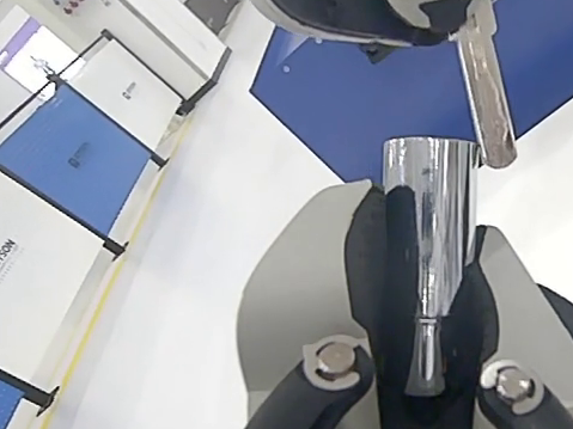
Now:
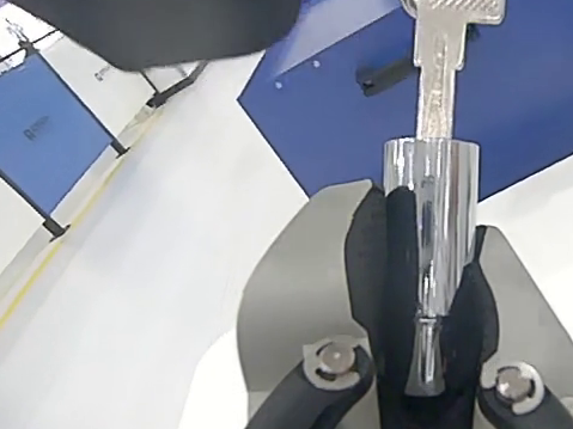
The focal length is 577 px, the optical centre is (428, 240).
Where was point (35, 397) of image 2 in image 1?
[126, 407]
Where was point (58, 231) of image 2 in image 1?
[118, 249]
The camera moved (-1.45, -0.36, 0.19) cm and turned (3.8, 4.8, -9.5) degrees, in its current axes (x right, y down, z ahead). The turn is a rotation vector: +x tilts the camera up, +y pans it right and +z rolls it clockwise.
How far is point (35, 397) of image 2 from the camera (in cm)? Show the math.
In image 1: (126, 407)
Lens distortion: too large to triangulate
Depth by eye ≈ 225.2 cm
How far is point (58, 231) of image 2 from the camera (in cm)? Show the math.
In image 1: (118, 249)
Lens distortion: too large to triangulate
Depth by eye ≈ 406.7 cm
